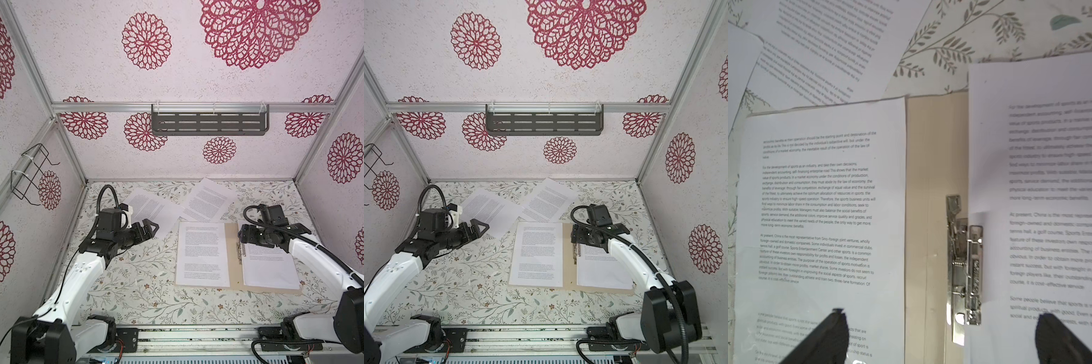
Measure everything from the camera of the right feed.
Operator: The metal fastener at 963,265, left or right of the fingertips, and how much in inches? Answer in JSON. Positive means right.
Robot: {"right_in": 0.8}
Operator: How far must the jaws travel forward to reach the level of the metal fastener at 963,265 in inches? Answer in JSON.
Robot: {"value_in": 3.7}
